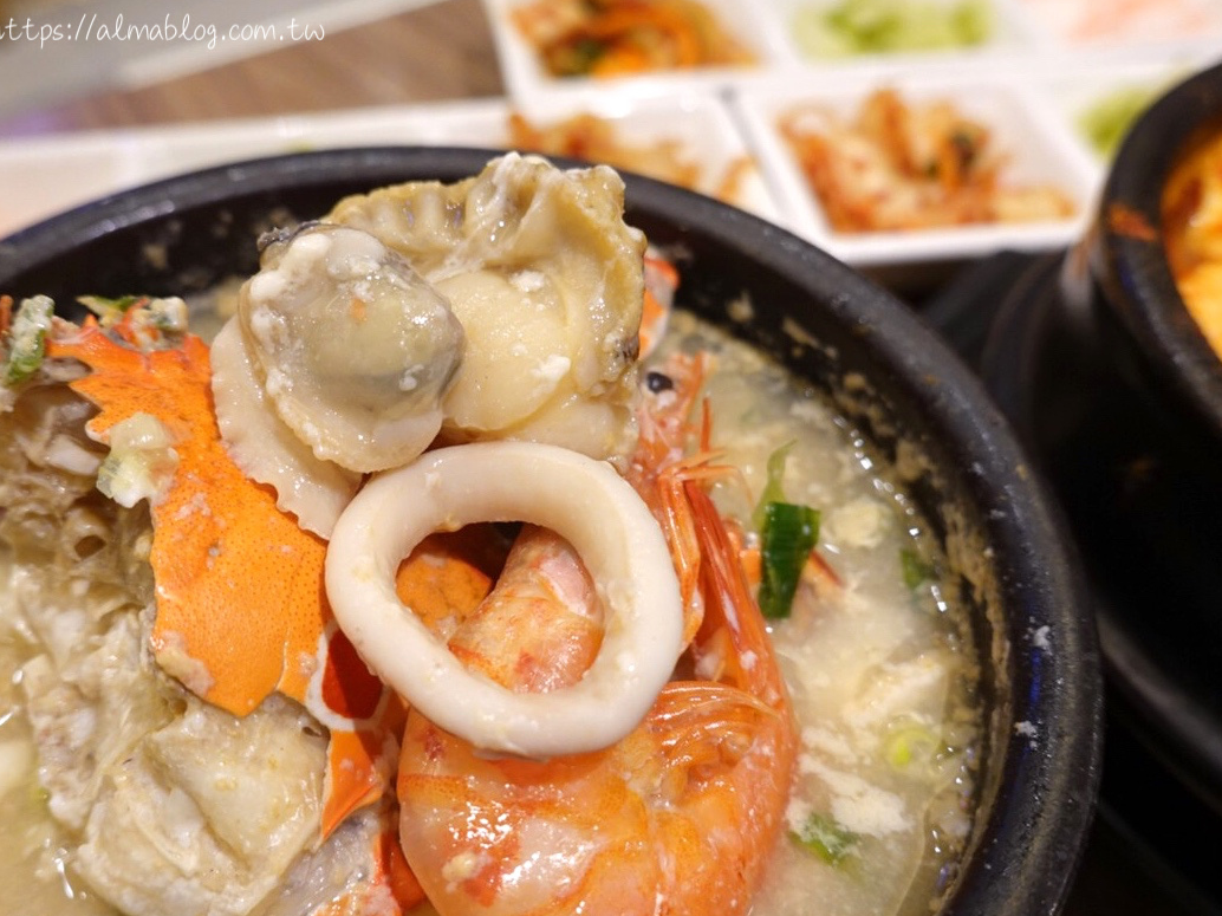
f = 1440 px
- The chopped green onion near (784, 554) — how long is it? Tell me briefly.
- Around 1.7 centimetres, longest side.
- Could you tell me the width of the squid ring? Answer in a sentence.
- It's about 4.2 centimetres across.
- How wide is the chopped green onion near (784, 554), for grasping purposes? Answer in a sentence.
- It's about 0.7 centimetres across.
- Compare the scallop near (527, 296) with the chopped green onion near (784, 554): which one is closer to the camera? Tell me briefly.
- Should be the scallop.
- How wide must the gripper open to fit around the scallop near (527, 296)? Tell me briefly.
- 3.8 centimetres
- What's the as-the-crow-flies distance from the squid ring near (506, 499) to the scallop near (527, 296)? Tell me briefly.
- Around 2.5 centimetres, point to point.
